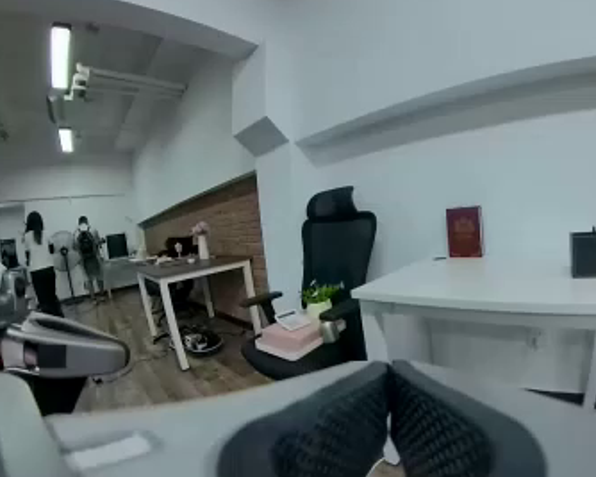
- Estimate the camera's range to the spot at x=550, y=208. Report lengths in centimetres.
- It's roughly 73.4 cm from the lens.
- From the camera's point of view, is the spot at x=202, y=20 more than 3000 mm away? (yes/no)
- no
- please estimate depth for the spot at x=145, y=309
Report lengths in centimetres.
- That's 305.9 cm.
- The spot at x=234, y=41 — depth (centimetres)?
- Depth: 152.4 cm.
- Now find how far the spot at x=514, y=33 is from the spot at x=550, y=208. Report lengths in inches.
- Best guess: 28.2 in.
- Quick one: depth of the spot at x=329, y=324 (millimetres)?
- About 1174 mm from the camera.
